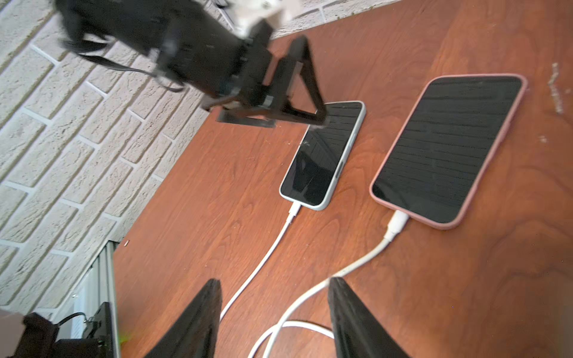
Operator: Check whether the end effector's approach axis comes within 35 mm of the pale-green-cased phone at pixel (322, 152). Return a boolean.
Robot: False
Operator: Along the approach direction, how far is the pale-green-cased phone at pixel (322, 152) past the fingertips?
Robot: ~198 mm
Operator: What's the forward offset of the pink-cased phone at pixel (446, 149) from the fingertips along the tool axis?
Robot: ~117 mm
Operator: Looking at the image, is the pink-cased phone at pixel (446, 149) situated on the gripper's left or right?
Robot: Right
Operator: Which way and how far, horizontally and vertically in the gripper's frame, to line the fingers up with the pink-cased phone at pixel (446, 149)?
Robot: 158 mm to the right / 25 mm up
